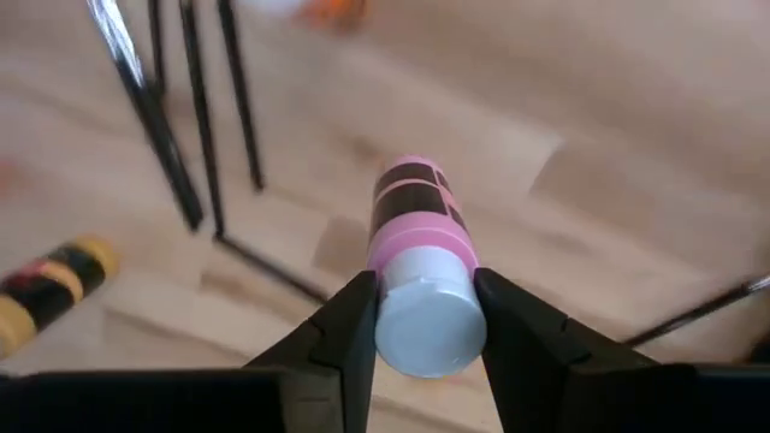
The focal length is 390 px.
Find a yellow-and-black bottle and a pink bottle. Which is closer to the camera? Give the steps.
Yellow-and-black bottle: at (49, 289), depth ~ 20.7 cm
Pink bottle: at (414, 235), depth ~ 10.4 cm
Compare the depths: 10.4 < 20.7
Closer: pink bottle
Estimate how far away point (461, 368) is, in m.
0.089
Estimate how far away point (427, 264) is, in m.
0.092
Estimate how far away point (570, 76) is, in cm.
20.2
